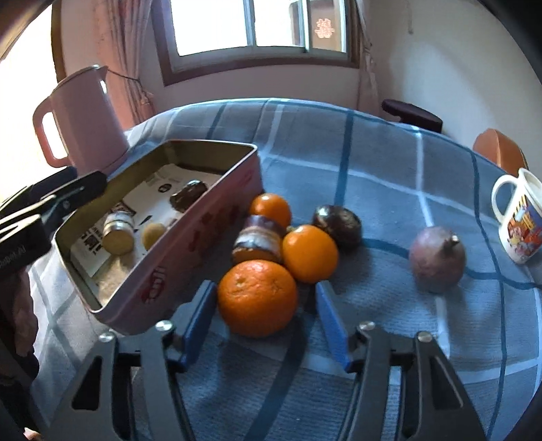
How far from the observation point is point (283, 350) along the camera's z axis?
0.11 m

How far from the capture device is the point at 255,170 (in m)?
0.20

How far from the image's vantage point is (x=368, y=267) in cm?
14.4

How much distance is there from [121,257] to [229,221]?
115 millimetres

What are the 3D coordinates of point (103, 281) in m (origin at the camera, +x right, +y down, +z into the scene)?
(-0.156, 0.055, 0.142)

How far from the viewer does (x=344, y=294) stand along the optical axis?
0.13m

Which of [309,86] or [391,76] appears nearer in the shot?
[309,86]

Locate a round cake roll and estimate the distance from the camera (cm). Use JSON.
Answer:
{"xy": [260, 240], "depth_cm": 13.2}

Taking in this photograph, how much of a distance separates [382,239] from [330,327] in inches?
4.32

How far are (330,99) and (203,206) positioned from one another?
194.1 cm

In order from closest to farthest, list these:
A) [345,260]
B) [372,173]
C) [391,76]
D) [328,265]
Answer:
[328,265]
[345,260]
[372,173]
[391,76]

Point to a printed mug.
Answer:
[521, 230]

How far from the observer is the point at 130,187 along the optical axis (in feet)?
0.72

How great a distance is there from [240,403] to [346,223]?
14.0 cm

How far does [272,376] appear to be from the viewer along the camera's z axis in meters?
0.10

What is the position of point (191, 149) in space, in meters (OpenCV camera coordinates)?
(-0.101, -0.092, 0.242)

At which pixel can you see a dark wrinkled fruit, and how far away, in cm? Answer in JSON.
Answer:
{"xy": [338, 223], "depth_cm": 14.7}

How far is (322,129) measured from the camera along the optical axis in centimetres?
26.1

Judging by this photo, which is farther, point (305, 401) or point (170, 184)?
point (170, 184)

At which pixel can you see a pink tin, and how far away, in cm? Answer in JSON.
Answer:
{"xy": [189, 244], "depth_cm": 14.0}

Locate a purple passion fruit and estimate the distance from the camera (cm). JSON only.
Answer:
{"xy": [437, 259], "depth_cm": 10.6}

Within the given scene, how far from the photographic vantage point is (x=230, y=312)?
100 millimetres
